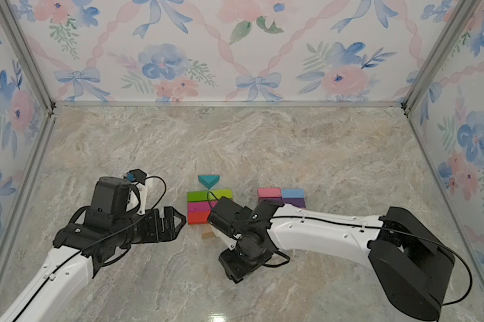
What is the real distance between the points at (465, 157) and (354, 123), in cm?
30.5
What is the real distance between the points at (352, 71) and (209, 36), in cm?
46.7
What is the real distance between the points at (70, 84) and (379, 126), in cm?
98.7
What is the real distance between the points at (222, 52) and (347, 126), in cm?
45.6
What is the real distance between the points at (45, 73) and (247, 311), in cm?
90.1
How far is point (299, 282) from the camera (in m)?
0.88
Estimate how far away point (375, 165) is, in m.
1.09
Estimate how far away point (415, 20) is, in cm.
103.8
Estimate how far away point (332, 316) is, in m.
0.83
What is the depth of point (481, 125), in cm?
95.9
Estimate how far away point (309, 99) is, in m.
1.26
